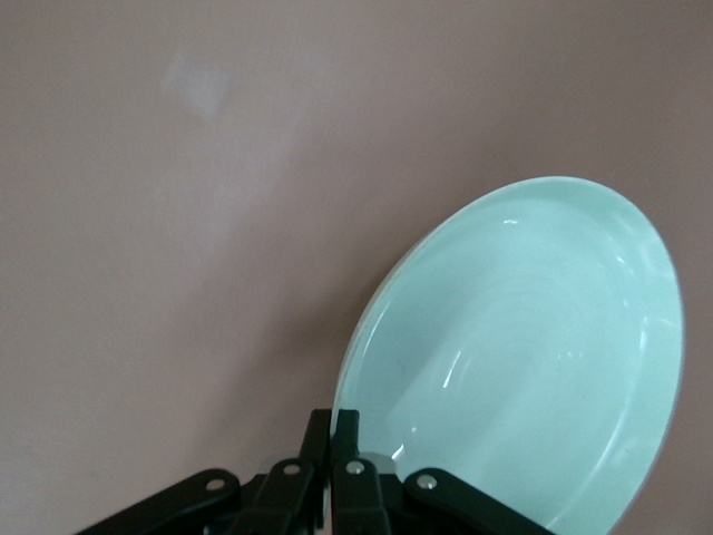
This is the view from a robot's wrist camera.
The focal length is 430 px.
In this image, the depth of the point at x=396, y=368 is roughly 7 inches.
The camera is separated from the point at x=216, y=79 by 9 inches.
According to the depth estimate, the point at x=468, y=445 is 7 inches from the camera.
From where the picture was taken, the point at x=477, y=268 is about 7 inches away.
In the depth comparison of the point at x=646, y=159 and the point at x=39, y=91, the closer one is the point at x=39, y=91.
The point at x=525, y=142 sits 10 inches from the camera.
